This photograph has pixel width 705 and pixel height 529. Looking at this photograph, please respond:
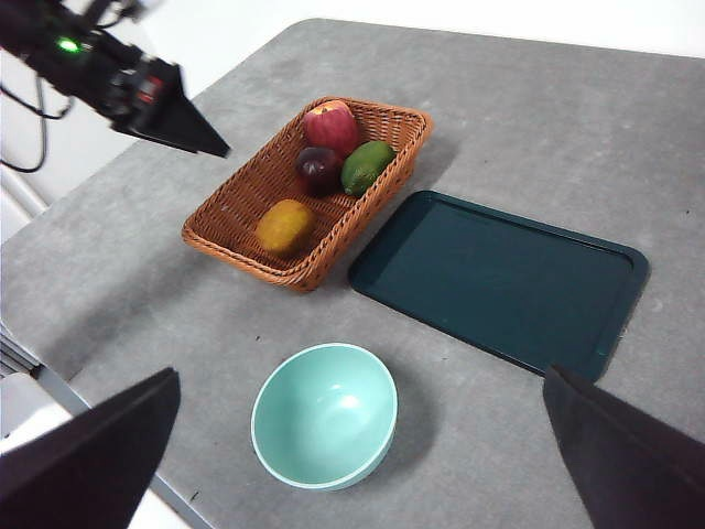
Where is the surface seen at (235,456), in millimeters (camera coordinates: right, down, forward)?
(-112, 172, 443)

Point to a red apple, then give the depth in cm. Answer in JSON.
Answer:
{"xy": [332, 126], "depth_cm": 61.8}

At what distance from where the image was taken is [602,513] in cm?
9.9

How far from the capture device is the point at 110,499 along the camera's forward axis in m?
0.095

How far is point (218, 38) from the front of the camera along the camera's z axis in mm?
1149

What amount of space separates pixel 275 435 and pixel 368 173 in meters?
0.305

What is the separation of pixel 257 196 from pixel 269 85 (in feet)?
1.083

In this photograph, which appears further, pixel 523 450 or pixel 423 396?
pixel 423 396

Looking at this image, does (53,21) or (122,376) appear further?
(122,376)

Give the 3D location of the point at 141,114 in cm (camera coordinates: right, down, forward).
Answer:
(-18.3, -12.4, 41.6)

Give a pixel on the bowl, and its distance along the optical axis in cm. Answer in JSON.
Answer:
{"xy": [324, 417], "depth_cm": 43.9}

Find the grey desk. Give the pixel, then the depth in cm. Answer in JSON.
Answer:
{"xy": [528, 109], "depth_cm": 66.3}

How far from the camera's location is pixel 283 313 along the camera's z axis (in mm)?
534

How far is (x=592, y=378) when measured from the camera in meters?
0.412

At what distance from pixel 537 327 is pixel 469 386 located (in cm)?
8.3

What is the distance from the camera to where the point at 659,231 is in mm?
496

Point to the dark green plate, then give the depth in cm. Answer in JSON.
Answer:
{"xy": [496, 276], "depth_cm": 49.9}

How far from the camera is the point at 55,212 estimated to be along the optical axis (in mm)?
754

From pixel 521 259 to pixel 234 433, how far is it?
32.6cm

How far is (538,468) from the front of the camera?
38.2 cm

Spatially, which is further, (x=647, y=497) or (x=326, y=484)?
(x=326, y=484)
